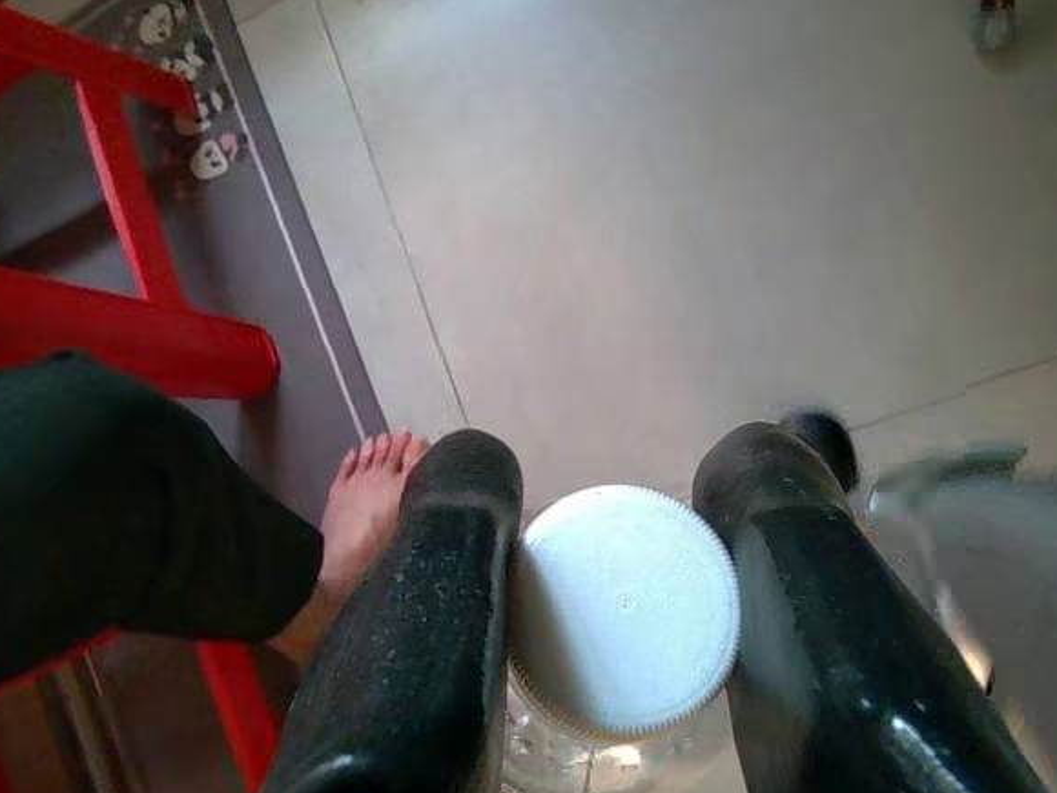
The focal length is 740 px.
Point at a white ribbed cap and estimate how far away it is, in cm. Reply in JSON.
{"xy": [624, 598], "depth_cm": 8.0}
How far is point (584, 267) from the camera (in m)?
0.656
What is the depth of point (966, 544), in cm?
25.0
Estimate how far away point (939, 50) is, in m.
0.576
